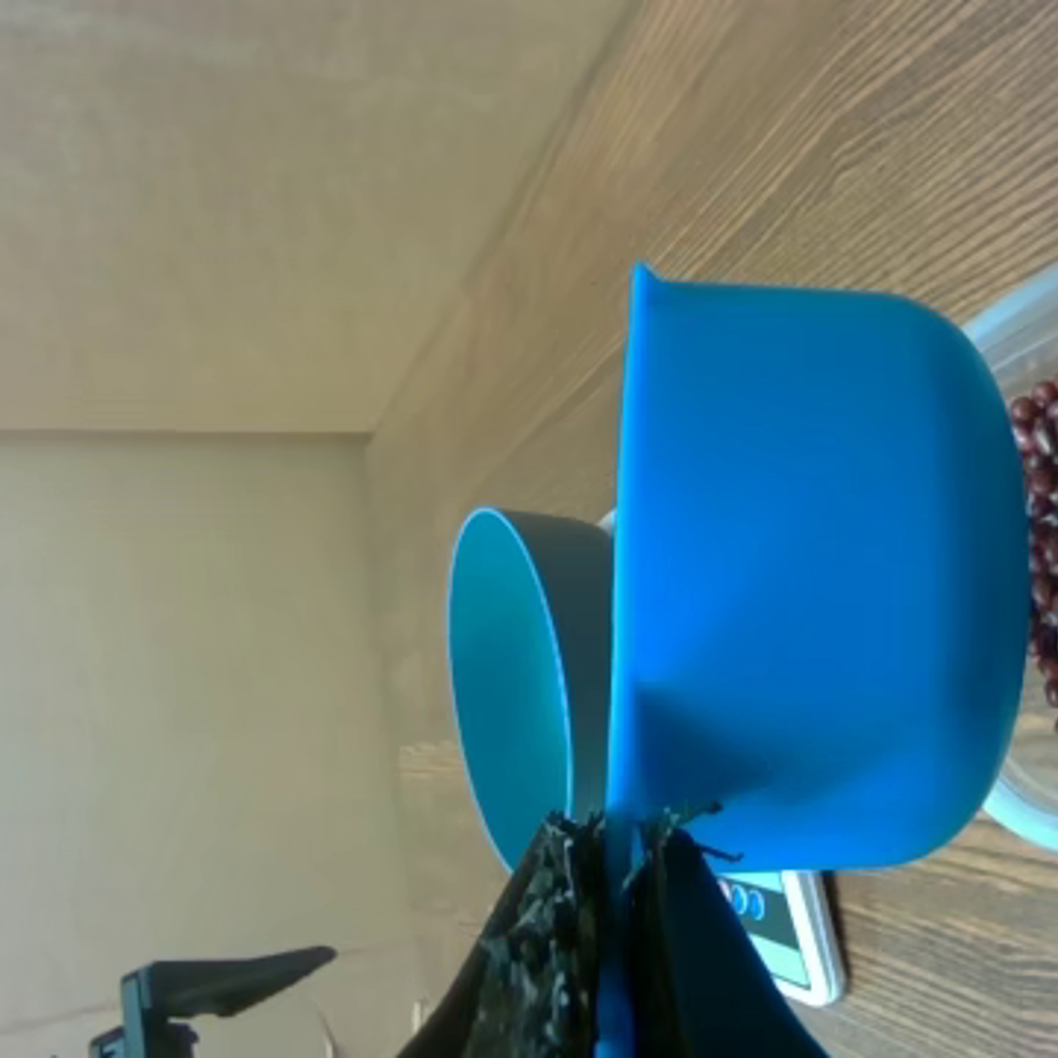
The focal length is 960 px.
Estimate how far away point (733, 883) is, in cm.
41.3
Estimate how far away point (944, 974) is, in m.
0.327
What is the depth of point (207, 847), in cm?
104.1
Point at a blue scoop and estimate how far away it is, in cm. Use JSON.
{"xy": [818, 545], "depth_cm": 9.9}
